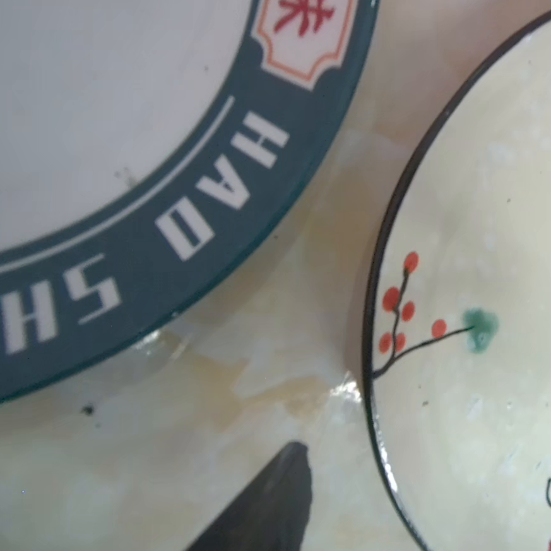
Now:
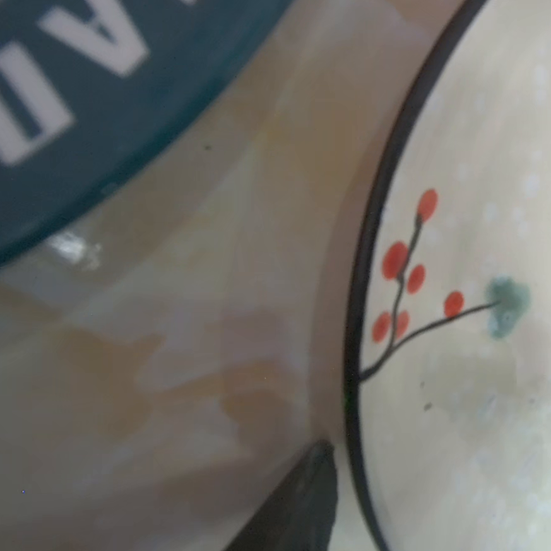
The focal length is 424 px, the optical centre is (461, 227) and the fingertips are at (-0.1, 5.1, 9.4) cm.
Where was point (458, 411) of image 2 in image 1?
[450, 408]
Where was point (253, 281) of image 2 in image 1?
[304, 320]
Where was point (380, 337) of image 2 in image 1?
[385, 350]
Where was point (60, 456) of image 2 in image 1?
[187, 439]
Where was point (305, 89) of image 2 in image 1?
[333, 195]
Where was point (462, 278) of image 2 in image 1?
[444, 309]
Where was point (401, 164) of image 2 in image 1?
[394, 237]
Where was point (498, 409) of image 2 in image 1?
[482, 408]
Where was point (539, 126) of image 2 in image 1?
[489, 202]
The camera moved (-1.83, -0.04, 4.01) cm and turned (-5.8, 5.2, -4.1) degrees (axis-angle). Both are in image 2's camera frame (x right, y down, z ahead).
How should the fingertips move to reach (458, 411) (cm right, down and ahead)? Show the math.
Same point in image 1: (450, 408)
Lens distortion: small
Without the rotation = (450, 408) rotated by (5.8, -5.2, 4.1) degrees = (401, 358)
Disparity in x = 401 - 458 = -57 px
Pixels from centre = 401 - 461 = -60 px
Depth = (focal length * move right - pixels from centre * move ahead) / disparity = (424 * (-1.83) - (-60) * 4.01) / (-57) = (-775.92 - (-240.6)) / (-57) = -535.32 / (-57) = 9.4 cm
Right of the camera: about -0.1 cm
Down from the camera: about 3.8 cm
From the fingertips = (right, down, depth) - fingertips = (-0.1, 3.8, 9.4) - (-0.1, 5.1, 9.4) = (0.0, -1.3, 0.0) cm
Between the fingers? maybe
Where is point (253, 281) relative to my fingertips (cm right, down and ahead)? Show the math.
Same point in image 1: (304, 320)
Lens distortion: small, but non-square pixels can throw off triangulation
Depth: about 8.1 cm
Right of the camera = (x - centre x) * depth / focal length = (253 - 461) * 8.1 / 424 = -4.0 cm
Down from the camera = (y - centre y) * depth / focal length = (281 - 227) * 8.1 / 424 = 1.0 cm
From the fingertips = (right, down, depth) - fingertips = (-4.0, 1.0, 8.1) - (-0.1, 5.1, 9.4) = (-3.9, -4.1, -1.3) cm
Between the fingers? no
